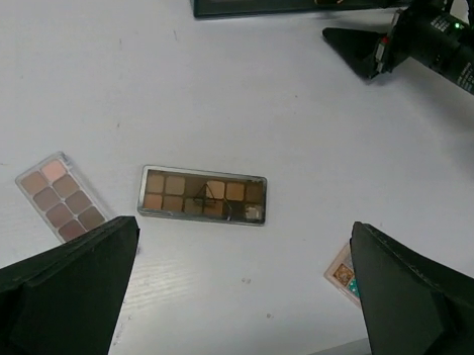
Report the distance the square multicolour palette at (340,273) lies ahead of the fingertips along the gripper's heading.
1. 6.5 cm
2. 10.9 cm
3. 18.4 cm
2. 10.9 cm
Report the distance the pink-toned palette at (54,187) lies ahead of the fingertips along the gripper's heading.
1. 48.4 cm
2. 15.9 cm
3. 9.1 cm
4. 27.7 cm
2. 15.9 cm
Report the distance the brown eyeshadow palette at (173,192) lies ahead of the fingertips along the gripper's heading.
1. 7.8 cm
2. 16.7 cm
2. 16.7 cm
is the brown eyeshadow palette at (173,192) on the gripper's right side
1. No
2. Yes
1. No
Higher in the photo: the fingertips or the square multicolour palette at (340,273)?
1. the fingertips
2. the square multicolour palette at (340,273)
1. the fingertips
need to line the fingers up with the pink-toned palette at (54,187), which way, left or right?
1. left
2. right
1. left
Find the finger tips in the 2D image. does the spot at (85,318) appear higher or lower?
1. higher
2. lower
2. lower
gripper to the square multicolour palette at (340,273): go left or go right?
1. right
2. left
1. right
